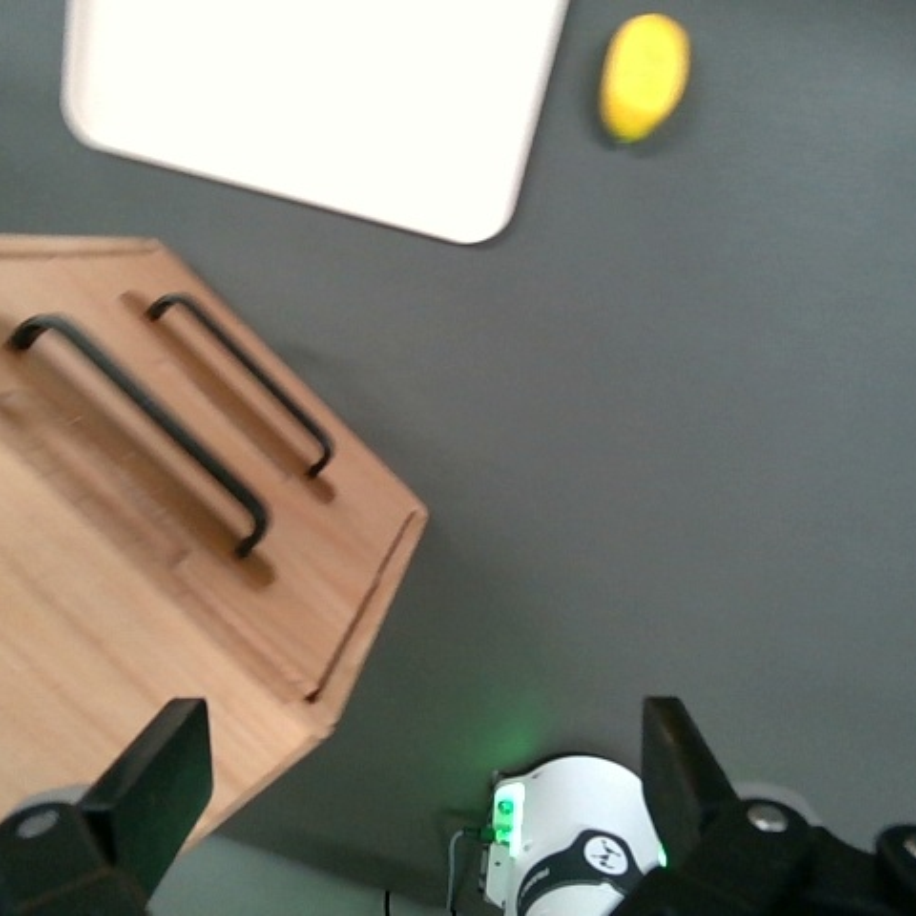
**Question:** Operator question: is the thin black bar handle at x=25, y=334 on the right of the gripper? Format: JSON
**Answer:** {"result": false}

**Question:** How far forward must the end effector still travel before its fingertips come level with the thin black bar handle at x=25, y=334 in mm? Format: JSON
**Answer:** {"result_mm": 245}

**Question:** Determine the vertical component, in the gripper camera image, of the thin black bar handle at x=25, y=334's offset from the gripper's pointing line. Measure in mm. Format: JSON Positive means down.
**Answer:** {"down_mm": -89}

